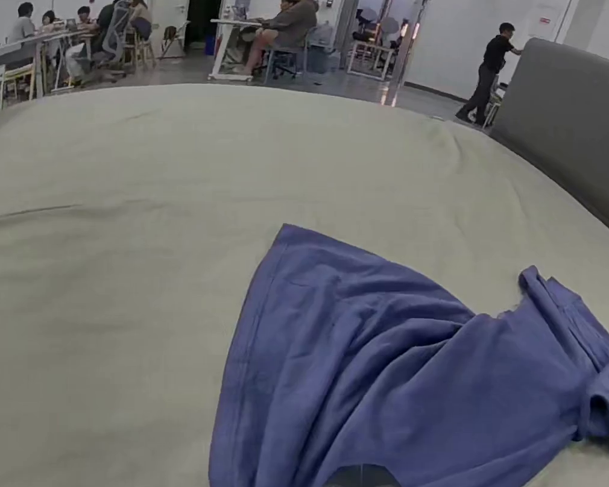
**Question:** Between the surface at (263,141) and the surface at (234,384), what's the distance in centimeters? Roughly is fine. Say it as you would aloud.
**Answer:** Fifty-three centimetres.

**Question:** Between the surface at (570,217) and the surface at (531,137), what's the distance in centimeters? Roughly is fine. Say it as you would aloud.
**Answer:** Fifty-six centimetres.

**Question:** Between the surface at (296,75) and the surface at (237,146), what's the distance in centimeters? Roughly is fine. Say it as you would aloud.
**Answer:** Four hundred sixty-eight centimetres.

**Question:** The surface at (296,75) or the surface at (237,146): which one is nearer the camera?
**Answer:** The surface at (237,146).

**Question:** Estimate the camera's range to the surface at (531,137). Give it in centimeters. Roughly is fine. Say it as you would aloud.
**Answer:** One hundred twelve centimetres.

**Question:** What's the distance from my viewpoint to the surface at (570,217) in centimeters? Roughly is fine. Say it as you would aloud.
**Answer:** Seventy-two centimetres.

